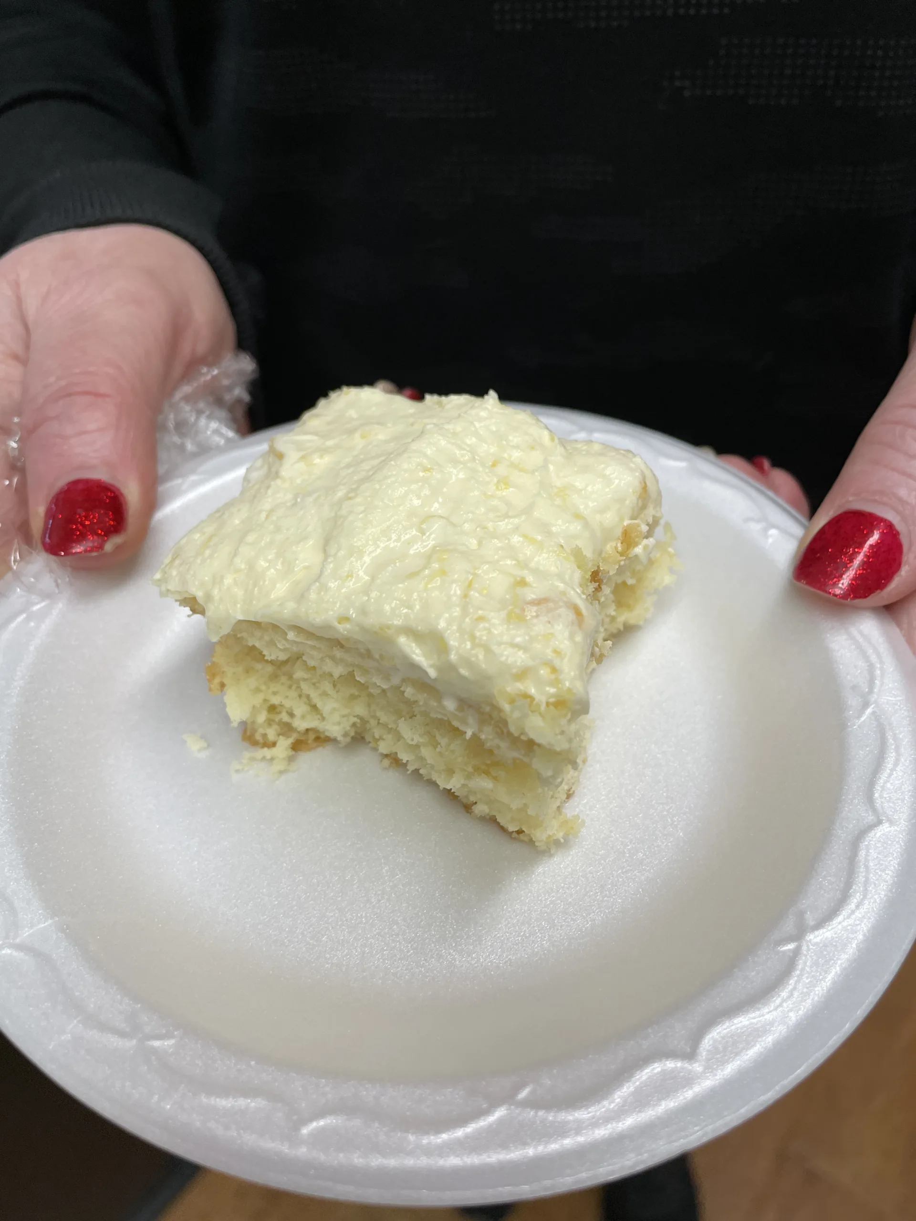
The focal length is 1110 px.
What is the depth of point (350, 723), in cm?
21.5
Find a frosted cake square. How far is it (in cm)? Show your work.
Location: (426, 592)
Edge pixels: (170, 556), (639, 622)
Span in pixels = sqrt((639 - 170)^2 + (622 - 556)^2) = 474 px
True span ≈ 8.5 cm
Distance from the camera = focal length * true span / span in pixels = 1110 * 8.5 / 474 = 19.9 cm
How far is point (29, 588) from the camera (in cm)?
22.3
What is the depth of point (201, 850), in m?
0.200
